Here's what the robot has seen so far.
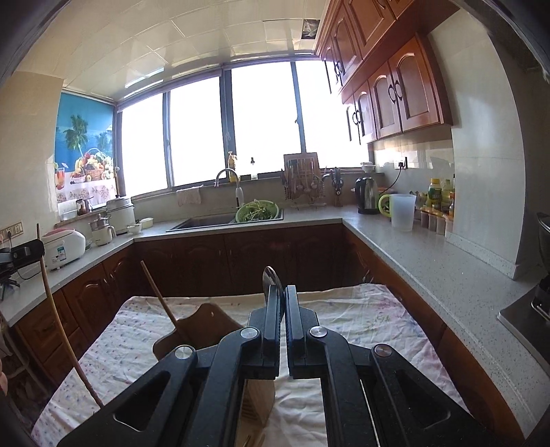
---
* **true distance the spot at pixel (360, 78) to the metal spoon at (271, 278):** 144.2cm.
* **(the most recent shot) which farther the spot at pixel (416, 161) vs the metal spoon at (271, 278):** The spot at pixel (416, 161).
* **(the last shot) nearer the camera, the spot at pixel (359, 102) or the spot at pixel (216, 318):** The spot at pixel (216, 318).
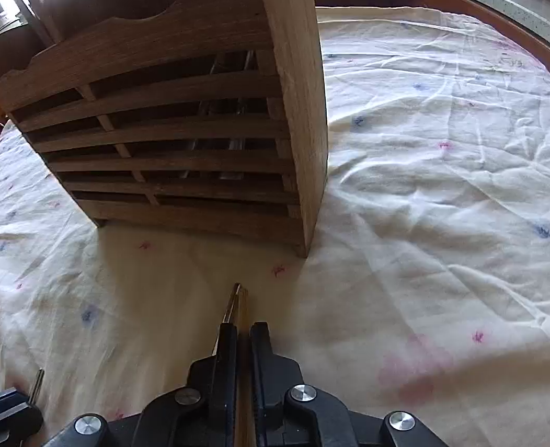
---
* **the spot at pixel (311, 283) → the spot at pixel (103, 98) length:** 11.5cm.
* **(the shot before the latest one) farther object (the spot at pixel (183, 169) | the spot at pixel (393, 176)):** The spot at pixel (183, 169).
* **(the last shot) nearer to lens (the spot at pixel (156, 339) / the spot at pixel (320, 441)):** The spot at pixel (320, 441).
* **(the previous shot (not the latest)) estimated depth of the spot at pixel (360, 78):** 99.9cm.
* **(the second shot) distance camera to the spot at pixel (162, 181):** 13.6cm.
